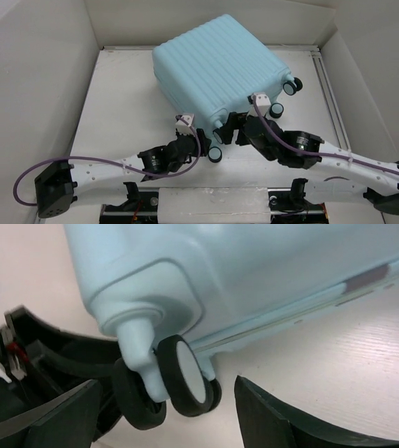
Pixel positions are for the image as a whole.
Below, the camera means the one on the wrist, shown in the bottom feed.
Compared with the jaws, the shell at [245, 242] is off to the right.
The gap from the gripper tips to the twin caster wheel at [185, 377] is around 2.8 centimeters.
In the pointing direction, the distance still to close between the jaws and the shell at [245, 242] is 6.5 centimeters.
